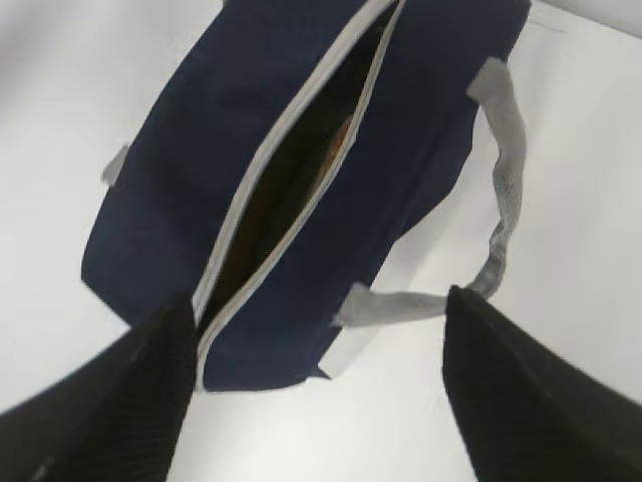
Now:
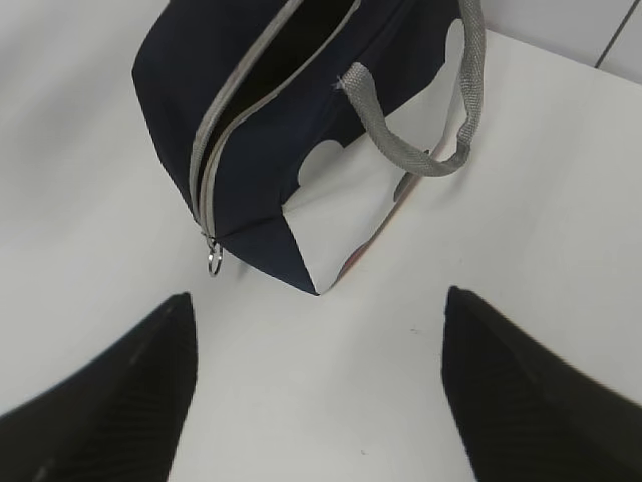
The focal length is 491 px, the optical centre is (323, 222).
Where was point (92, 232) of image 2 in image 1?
[83, 306]
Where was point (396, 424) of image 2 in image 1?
out of view
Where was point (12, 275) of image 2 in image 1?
[14, 359]
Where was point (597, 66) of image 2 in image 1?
out of view
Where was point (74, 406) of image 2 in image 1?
on the gripper
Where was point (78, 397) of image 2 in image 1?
on the gripper
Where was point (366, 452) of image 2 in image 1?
out of view
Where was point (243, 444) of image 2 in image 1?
out of view
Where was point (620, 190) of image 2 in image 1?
out of view
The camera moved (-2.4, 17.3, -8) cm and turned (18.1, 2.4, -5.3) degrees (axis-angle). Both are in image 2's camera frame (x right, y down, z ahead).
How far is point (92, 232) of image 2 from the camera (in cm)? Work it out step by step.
In image 1: (83, 306)
Lens distortion: small
With the camera's turn undone = (83, 306) rotated by (-18.1, -2.4, 5.3) degrees = (14, 457)
Shift in y = 457 − 232 = 225 px
Pixels from centre = 457 − 222 = 235 px
Depth = (focal length × move down − pixels from centre × move ahead) / shift = (491 × 17.3 − 235 × (-8)) / 225 = (8494.3 − (-1880)) / 225 = 10374.3 / 225 = 46.1 cm
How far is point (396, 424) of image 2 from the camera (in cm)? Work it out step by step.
In image 1: out of view, so can't triangulate
Depth ≈ 37.0 cm
